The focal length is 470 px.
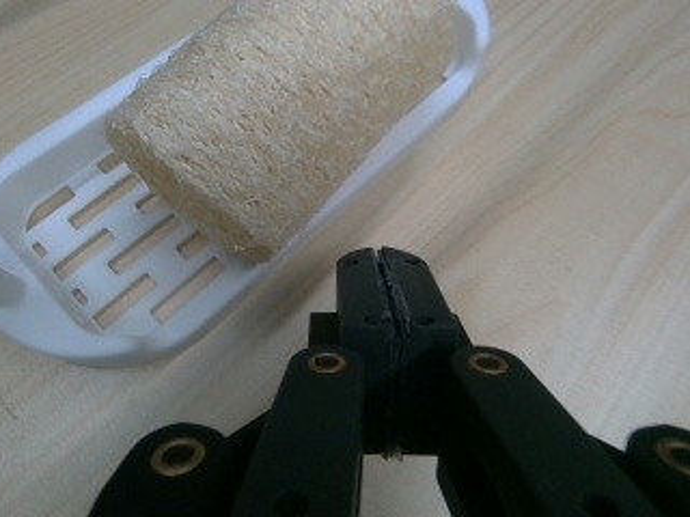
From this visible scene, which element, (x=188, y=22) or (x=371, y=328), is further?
(x=188, y=22)

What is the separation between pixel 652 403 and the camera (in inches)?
4.99

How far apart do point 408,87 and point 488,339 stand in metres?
0.070

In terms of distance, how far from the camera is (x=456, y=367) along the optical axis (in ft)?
0.232

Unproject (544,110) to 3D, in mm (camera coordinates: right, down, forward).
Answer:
(67, -49, 157)

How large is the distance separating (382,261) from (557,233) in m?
0.071

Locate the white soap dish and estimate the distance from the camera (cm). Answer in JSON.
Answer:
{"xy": [74, 291], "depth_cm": 12.0}

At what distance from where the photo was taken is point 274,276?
12.8 cm

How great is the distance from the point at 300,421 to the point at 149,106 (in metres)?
0.064

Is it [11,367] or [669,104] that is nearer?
[11,367]

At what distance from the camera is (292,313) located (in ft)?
0.410

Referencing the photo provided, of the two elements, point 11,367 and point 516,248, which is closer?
point 11,367

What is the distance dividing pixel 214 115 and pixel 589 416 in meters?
0.118

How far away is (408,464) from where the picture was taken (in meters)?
0.112

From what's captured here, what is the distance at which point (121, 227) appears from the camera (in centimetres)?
12.7

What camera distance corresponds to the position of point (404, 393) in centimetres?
7.8

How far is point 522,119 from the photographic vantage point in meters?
0.155

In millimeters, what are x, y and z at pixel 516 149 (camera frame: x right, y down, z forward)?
(55, -35, 150)
